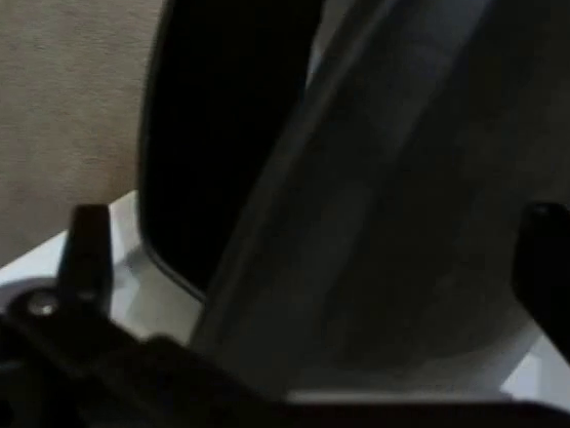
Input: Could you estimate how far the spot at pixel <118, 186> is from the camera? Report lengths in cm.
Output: roughly 126.3 centimetres
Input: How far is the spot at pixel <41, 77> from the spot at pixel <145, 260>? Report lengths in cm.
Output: roughly 70.1 centimetres
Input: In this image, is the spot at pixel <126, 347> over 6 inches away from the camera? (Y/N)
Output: N
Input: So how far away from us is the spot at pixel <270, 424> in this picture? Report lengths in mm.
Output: roughly 86 millimetres
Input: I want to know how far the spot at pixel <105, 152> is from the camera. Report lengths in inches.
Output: roughly 49.1 inches
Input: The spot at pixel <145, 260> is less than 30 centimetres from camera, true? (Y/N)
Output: N
